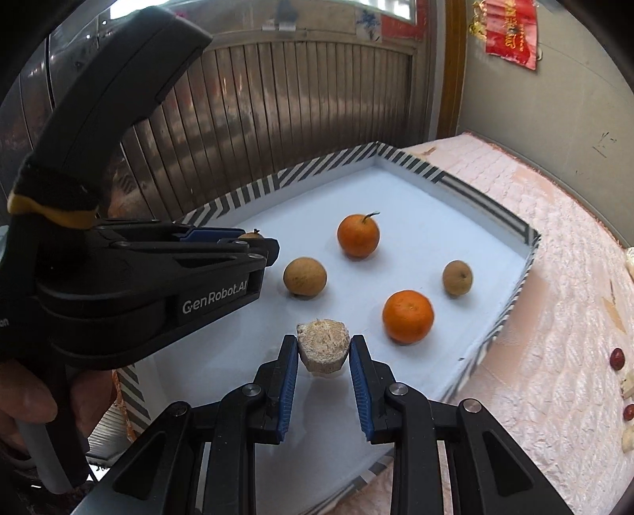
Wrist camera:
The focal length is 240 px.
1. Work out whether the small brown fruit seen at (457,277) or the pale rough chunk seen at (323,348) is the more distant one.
The small brown fruit is more distant.
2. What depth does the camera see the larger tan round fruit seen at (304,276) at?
Close to 15 centimetres.
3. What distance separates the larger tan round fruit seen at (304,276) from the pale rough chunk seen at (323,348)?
Approximately 6 centimetres.
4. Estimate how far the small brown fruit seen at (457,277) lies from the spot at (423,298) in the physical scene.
Close to 4 centimetres.
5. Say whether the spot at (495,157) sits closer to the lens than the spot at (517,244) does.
no
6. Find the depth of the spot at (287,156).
The spot at (287,156) sits about 39 centimetres away.
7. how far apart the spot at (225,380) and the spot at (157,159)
Looks like 30 centimetres.
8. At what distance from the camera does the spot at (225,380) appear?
Around 13 centimetres.
